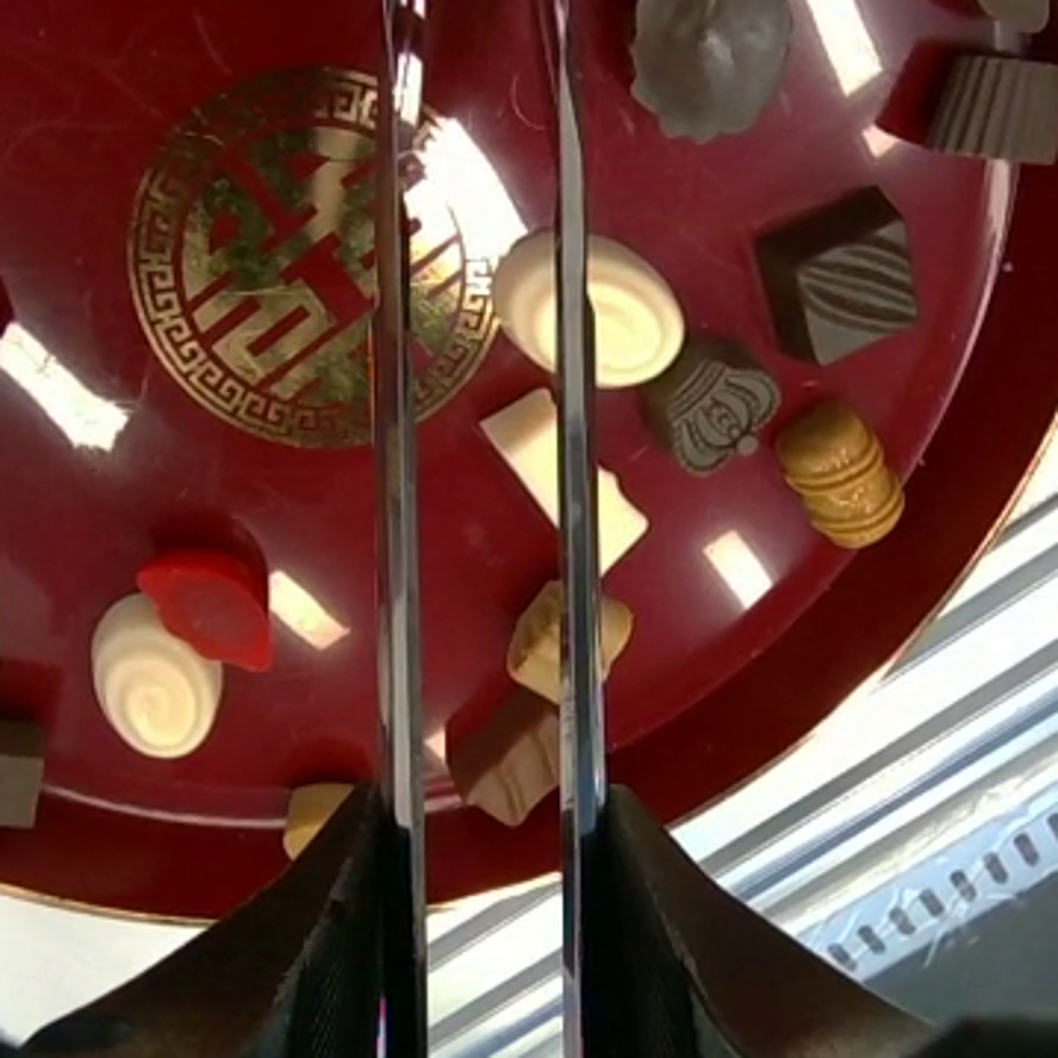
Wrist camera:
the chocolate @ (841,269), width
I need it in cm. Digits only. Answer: 2.8
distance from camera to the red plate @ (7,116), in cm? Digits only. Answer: 19.1
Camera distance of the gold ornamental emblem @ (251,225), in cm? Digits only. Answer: 20.8
